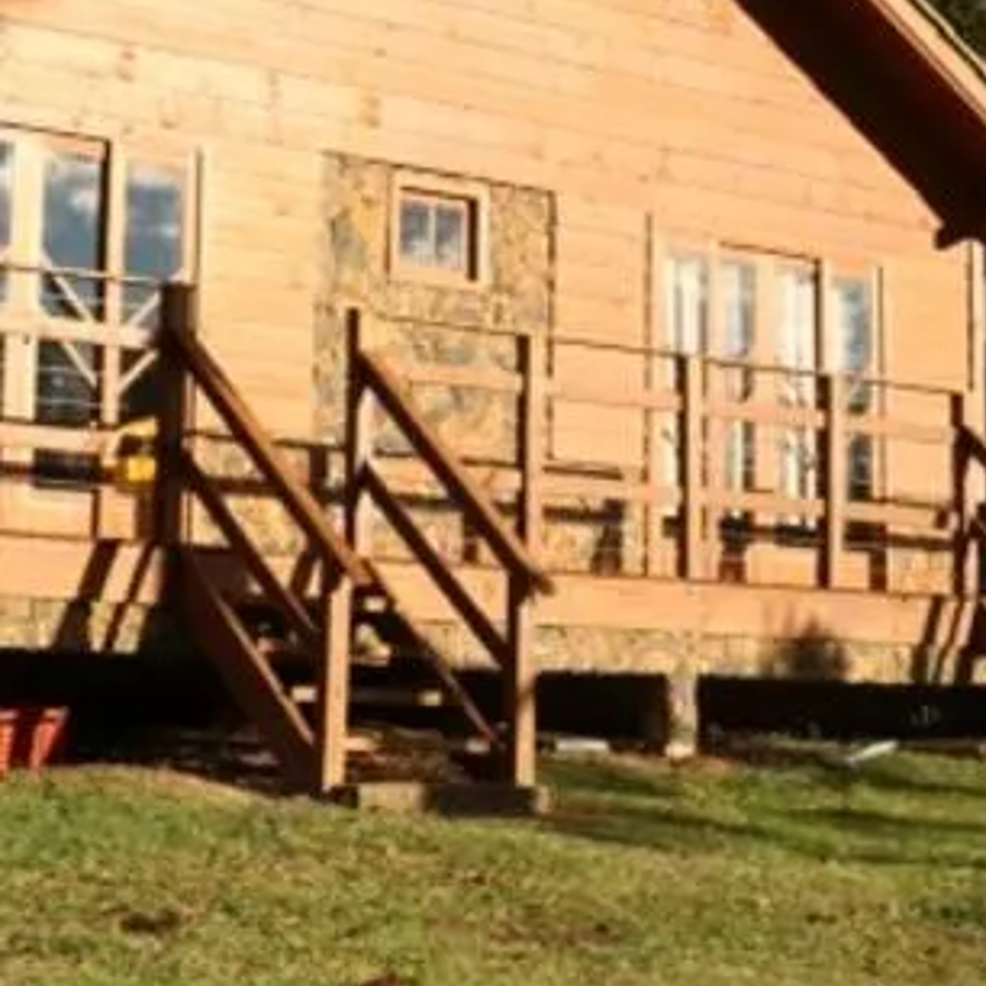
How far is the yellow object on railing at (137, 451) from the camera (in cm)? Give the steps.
Edges: (140, 419), (131, 492)
Physical size: about 38.2 cm
Apparent size = sqrt((140 - 131)^2 + (492 - 419)^2) = 74 px
Focal length: about 3510 px
Depth = focal length * physical size / apparent size = 3510 * 38.2 / 74 = 1811.9 cm
